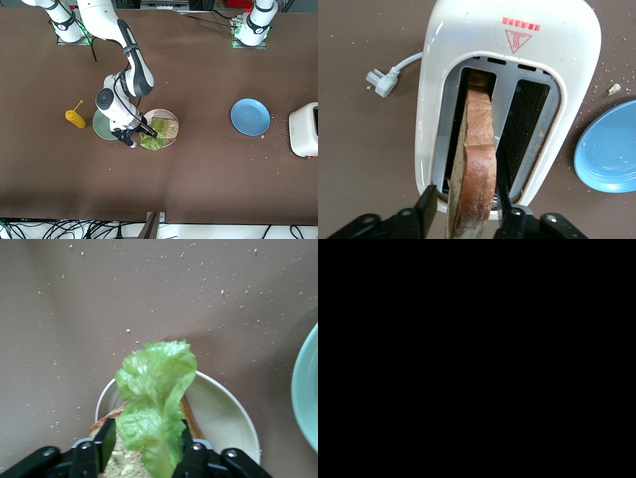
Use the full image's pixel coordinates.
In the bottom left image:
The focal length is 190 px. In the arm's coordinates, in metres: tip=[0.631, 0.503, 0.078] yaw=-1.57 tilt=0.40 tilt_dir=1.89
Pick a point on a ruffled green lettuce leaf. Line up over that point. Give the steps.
Ruffled green lettuce leaf: pixel (154, 399)
Spot straight below the gripper: (147, 429)
Offset right in the picture ≈ 0.006 m
Offset up in the picture ≈ 0.029 m
Picture right, in the arm's axes = (cos(yaw), sin(yaw)) = (cos(-1.57), sin(-1.57)) = (0.001, -1.000)
Picture up, in the arm's axes = (-sin(yaw), cos(yaw)) = (1.000, 0.001)
Move = offset right × picture right + offset up × picture up = 0.006 × (0.001, -1.000) + 0.029 × (1.000, 0.001) = (0.029, -0.006) m
New position = tip + move = (0.631, 0.503) + (0.029, -0.006) = (0.660, 0.497) m
Length of the move = √(0.029² + (-0.006)²) = 0.030 m
Lined up to begin with (within 0.02 m)? 0.030 ≥ 0.02, so no
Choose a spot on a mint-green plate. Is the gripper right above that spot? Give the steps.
Mint-green plate: pixel (308, 399)
Spot straight below the gripper: (147, 429)
Offset right in the picture ≈ 0.128 m
Offset up in the picture ≈ 0.023 m
Picture right, in the arm's axes = (cos(yaw), sin(yaw)) = (cos(-1.57), sin(-1.57)) = (0.001, -1.000)
Picture up, in the arm's axes = (-sin(yaw), cos(yaw)) = (1.000, 0.001)
Move = offset right × picture right + offset up × picture up = 0.128 × (0.001, -1.000) + 0.023 × (1.000, 0.001) = (0.023, -0.128) m
New position = tip + move = (0.631, 0.503) + (0.023, -0.128) = (0.654, 0.375) m
Length of the move = √(0.023² + (-0.128)²) = 0.130 m
Lined up (within 0.02 m)? 0.130 ≥ 0.02, so no
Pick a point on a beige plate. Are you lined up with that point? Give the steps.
Beige plate: pixel (223, 408)
Spot straight below the gripper: (147, 429)
Offset right in the picture ≈ 0.058 m
Offset up in the picture ≈ -0.002 m
Picture right, in the arm's axes = (cos(yaw), sin(yaw)) = (cos(-1.57), sin(-1.57)) = (0.001, -1.000)
Picture up, in the arm's axes = (-sin(yaw), cos(yaw)) = (1.000, 0.001)
Move = offset right × picture right + offset up × picture up = 0.058 × (0.001, -1.000) + (-0.002) × (1.000, 0.001) = (-0.002, -0.058) m
New position = tip + move = (0.631, 0.503) + (-0.002, -0.058) = (0.629, 0.445) m
Length of the move = √((-0.002)² + (-0.058)²) = 0.058 m
Lined up (within 0.02 m)? 0.058 ≥ 0.02, so no
